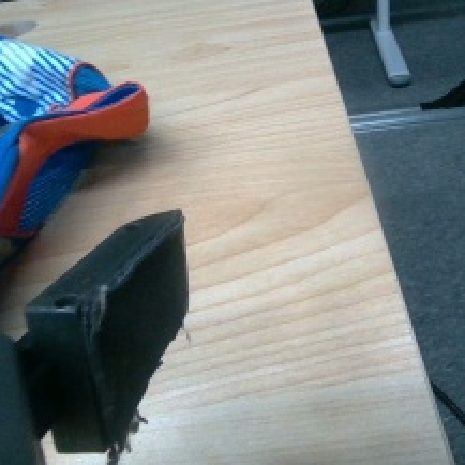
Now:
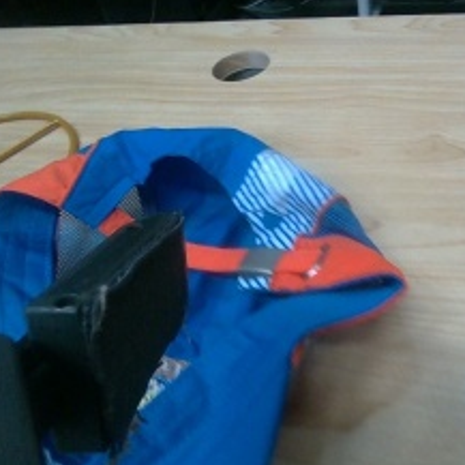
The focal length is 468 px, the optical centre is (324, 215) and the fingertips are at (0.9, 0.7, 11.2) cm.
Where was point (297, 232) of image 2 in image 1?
[52, 107]
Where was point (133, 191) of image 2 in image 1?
out of view
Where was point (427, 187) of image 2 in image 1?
[192, 74]
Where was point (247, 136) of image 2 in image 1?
out of view
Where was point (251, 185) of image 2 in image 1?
out of view
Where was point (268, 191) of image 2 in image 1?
[13, 71]
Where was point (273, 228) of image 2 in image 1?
[30, 114]
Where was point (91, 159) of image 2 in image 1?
out of view
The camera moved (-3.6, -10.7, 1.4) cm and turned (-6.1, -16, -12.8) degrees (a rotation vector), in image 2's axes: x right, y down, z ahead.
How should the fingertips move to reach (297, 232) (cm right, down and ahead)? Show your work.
Match in image 1: (52, 107)
Lens distortion: small
Corrected for the turn = (52, 107) rotated by (6.1, 16, 12.8) degrees = (231, 27)
Shift in y = 27 - 232 = -205 px
Pixels from centre = 27 - 215 = -188 px
Depth = (focal length * move down - pixels from centre * move ahead) / shift = (468 * (-10.7) - (-188) * 1.4) / (-205) = (-5007.6 - (-263.2)) / (-205) = -4744.4 / (-205) = 23.1 cm
Right of the camera = (x - centre x) * depth / focal length = (297 - 324) * 23.1 / 468 = -1.3 cm
Down from the camera = (y - centre y) * depth / focal length = (232 - 215) * 23.1 / 468 = 0.8 cm
Offset = (right, down, depth) - fingertips = (-1.3, 0.8, 23.1) - (0.9, 0.7, 11.2) = (-2.2, 0.1, 11.9) cm
Would the fingertips close on that exact spot? no
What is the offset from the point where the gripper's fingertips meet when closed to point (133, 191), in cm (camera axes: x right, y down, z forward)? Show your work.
Match in image 1: out of view, so can't triangulate
Estimated depth ~ 24.7 cm
Right of the camera = (x - centre x) * depth / focal length = (133 - 324) * 24.7 / 468 = -10.1 cm
Down from the camera = (y - centre y) * depth / focal length = (191 - 215) * 24.7 / 468 = -1.3 cm
Offset = (right, down, depth) - fingertips = (-10.1, -1.3, 24.7) - (0.9, 0.7, 11.2) = (-11.0, -2.0, 13.5) cm
Would the fingertips close on that exact spot? no
